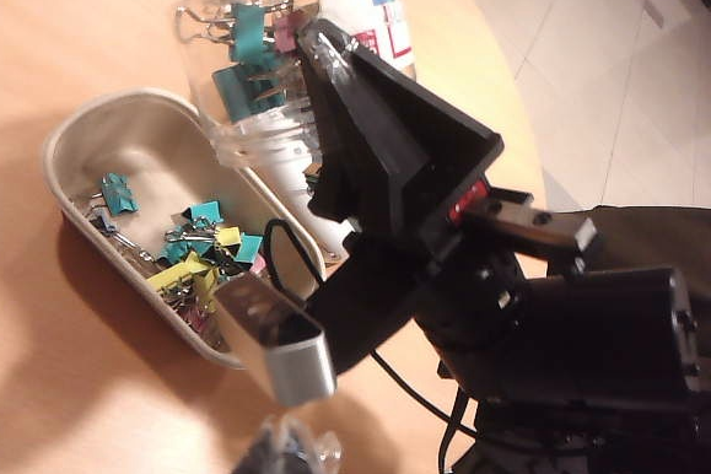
Prompt: Fingertips to the tilted jar at (280, 64): how far? A rough figure will do. Spell it out.
Response: One hundred fifty-one millimetres

Prompt: How far ahead along the tool axis is the paper tray at (74, 135) from the TCP? A rough figure will do. Spell it out.
Response: Two hundred forty-four millimetres

Prompt: Camera view: the paper tray at (74, 135) left or right of the gripper?
Response: Left

